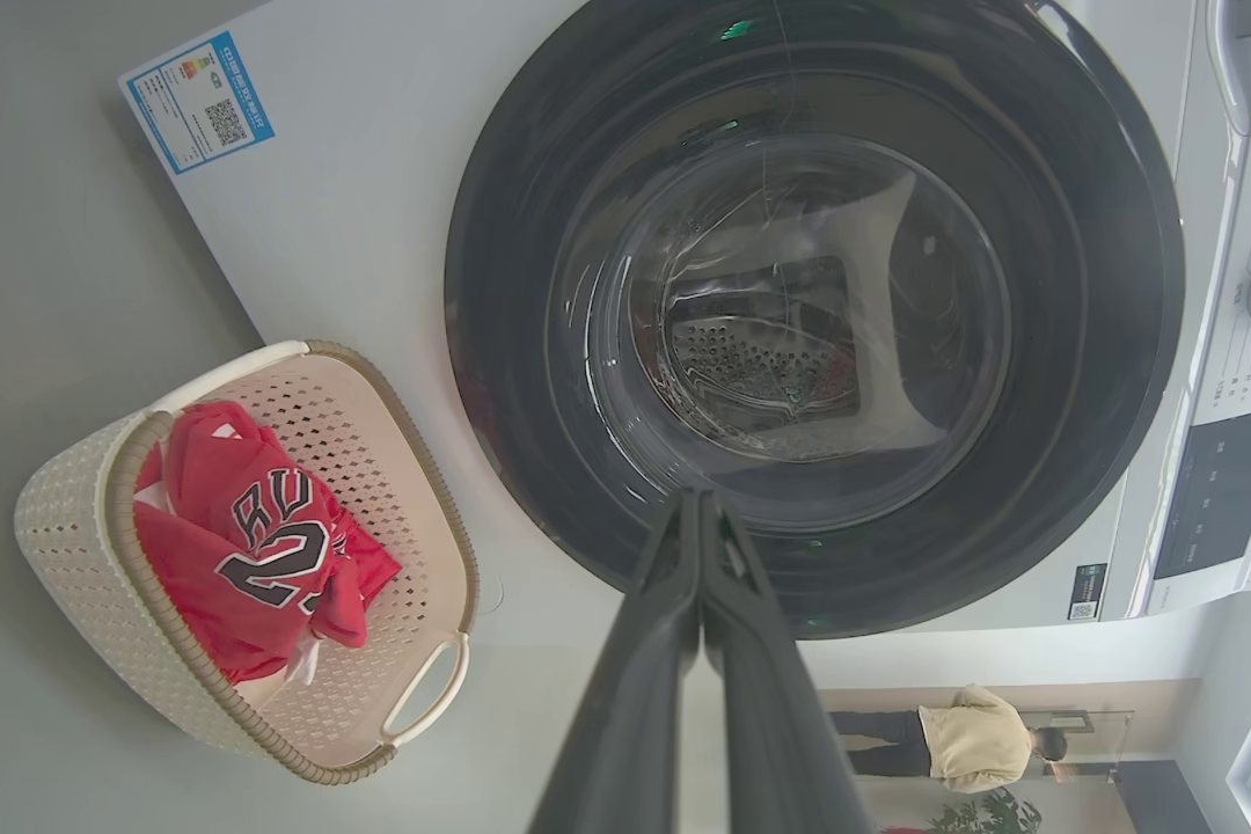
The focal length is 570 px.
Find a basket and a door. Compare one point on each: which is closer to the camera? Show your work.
Basket: at (61, 546), depth ≈ 27.1 cm
Door: at (1104, 287), depth ≈ 31.4 cm
Depths: 27.1 < 31.4
Closer to the camera: basket
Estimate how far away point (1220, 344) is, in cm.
36.2
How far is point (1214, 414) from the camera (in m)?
0.390
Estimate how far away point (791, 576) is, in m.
0.441
